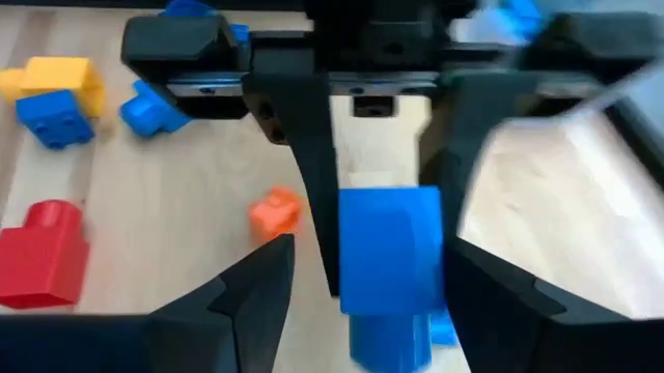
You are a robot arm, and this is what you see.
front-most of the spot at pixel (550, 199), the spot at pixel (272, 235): The spot at pixel (272, 235)
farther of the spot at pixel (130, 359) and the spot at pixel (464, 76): The spot at pixel (464, 76)
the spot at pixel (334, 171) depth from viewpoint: 12 centimetres
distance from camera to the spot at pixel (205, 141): 27 centimetres
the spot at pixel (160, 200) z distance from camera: 24 centimetres
